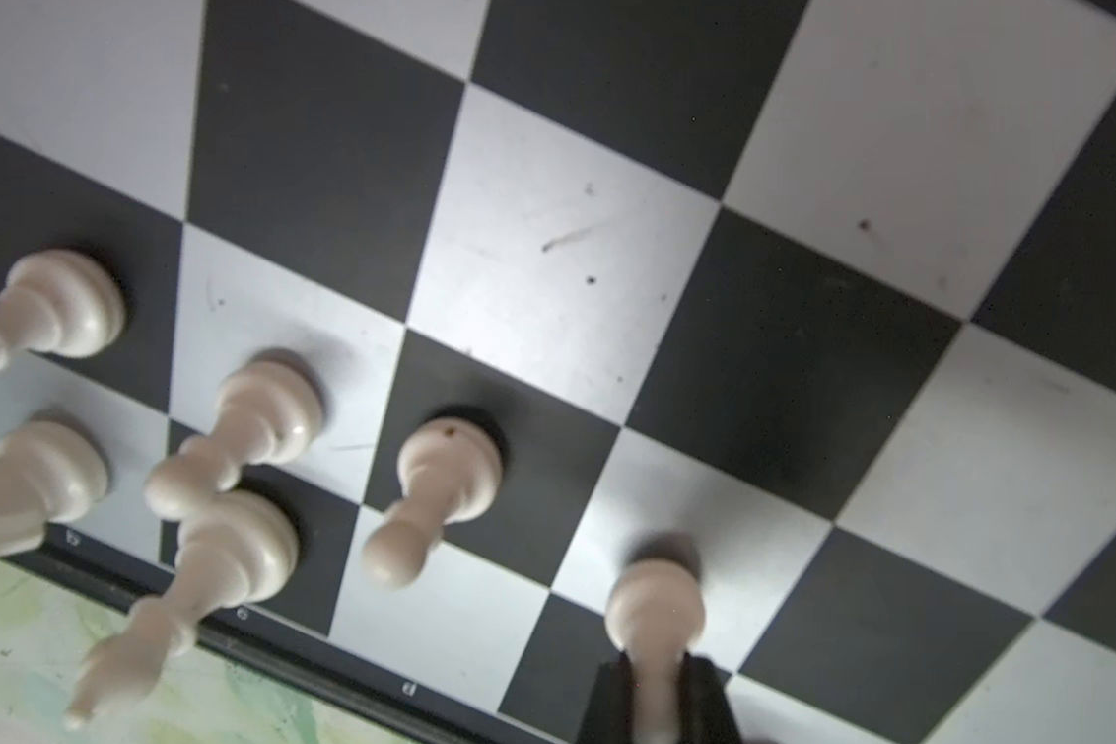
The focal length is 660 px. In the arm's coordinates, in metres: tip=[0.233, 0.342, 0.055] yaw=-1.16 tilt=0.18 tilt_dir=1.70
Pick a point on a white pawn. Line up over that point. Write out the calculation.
White pawn: pixel (655, 606)
Going straight down, the gripper lands at: (647, 690)
Gap right in the image ≈ -0.001 m
Gap up in the image ≈ 0.004 m
Image right, in the arm's axes = (cos(yaw), sin(yaw)) = (cos(-1.16), sin(-1.16)) = (0.399, -0.917)
Image up, in the arm's axes = (-sin(yaw), cos(yaw)) = (0.917, 0.399)
Move = gap right × image right + gap up × image up = -0.001 × (0.399, -0.917) + 0.004 × (0.917, 0.399) = (0.003, 0.003) m
Goal = tip + move = (0.233, 0.342) + (0.003, 0.003) = (0.236, 0.345) m
Length of the move = √(0.003² + 0.003²) = 0.004 m
Lined up already (within 0.02 m)? 0.004 < 0.02, so yes
